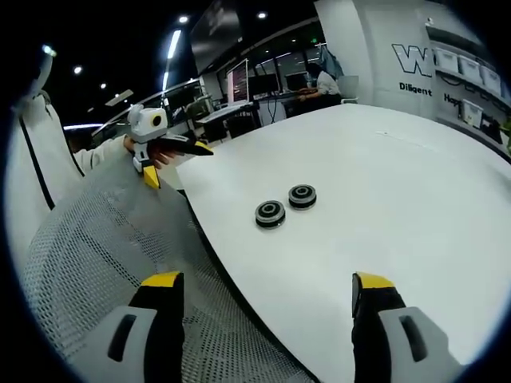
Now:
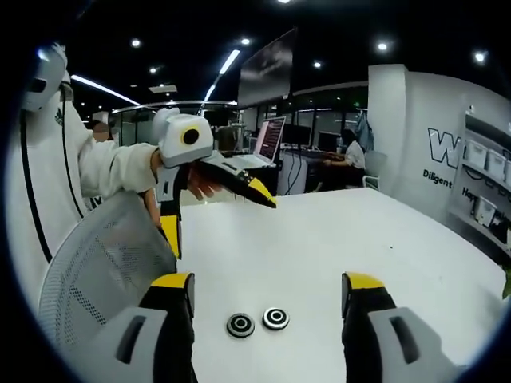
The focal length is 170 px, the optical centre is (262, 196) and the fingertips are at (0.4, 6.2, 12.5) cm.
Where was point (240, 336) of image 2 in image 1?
[273, 222]
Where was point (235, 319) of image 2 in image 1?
[262, 207]
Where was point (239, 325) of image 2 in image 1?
[267, 210]
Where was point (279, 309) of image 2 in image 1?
[303, 186]
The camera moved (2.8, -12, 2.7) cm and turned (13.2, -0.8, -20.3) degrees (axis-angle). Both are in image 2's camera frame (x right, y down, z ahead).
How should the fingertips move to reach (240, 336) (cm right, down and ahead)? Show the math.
Same point in image 1: (273, 222)
Lens distortion: too large to triangulate
Estimated depth ~ 19.0 cm
Right of the camera ~ -3.3 cm
Down from the camera ~ 21.2 cm
From the fingertips = (right, down, depth) - fingertips = (-3.3, 21.2, 19.0) - (0.4, 6.2, 12.5) = (-3.7, 15.0, 6.5) cm
Between the fingers? no
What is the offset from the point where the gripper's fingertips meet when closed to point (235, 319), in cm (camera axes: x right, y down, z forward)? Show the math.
Same point in image 1: (262, 207)
Lens distortion: too large to triangulate
Estimated depth ~ 21.1 cm
Right of the camera ~ -4.1 cm
Down from the camera ~ 19.2 cm
From the fingertips = (right, down, depth) - fingertips = (-4.1, 19.2, 21.1) - (0.4, 6.2, 12.5) = (-4.5, 13.0, 8.6) cm
Between the fingers? no
